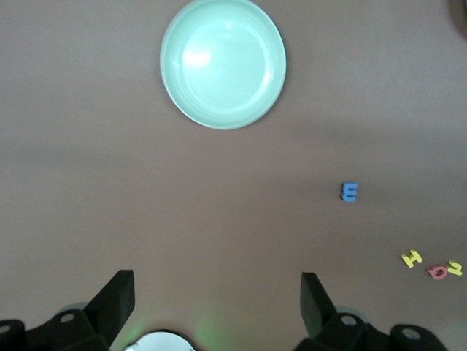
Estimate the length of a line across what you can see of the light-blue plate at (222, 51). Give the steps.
Actual size ≈ 20.0 cm
Edges: (160, 64), (285, 64)
Size in the image = 285 − 160 = 125 px
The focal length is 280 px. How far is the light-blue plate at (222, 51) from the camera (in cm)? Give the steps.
Distance = focal length × actual size / size in the image = 280 × 20.0 / 125 = 44.8 cm
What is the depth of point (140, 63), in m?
0.48
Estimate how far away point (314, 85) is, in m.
0.48
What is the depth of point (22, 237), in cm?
58.4
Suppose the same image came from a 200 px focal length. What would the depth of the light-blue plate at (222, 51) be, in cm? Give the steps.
Distance = focal length × actual size / size in the image = 200 × 20.0 / 125 = 32.0 cm
